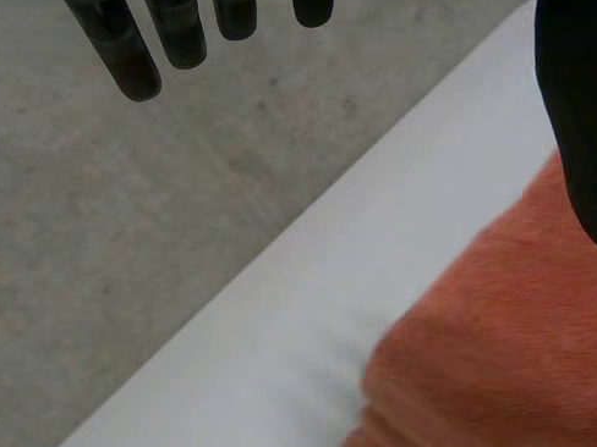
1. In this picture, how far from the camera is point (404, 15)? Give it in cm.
75.1 centimeters from the camera.
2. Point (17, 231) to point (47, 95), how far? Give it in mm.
Roughly 160 millimeters.
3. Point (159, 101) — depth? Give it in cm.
Roughly 61.6 centimeters from the viewpoint.
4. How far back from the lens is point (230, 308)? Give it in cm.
I'd say 56.5 centimeters.
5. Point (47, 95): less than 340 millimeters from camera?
no
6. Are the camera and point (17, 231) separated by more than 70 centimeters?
no
